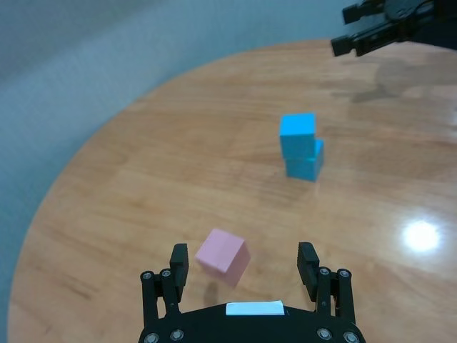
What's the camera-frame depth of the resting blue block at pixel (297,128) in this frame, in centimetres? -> 24.7 centimetres
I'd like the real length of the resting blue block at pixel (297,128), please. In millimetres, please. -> 42 millimetres
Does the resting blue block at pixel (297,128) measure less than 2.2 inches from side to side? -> yep
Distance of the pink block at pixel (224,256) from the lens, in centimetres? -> 21.2 centimetres
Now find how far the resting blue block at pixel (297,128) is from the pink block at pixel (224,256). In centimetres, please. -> 12.7 centimetres
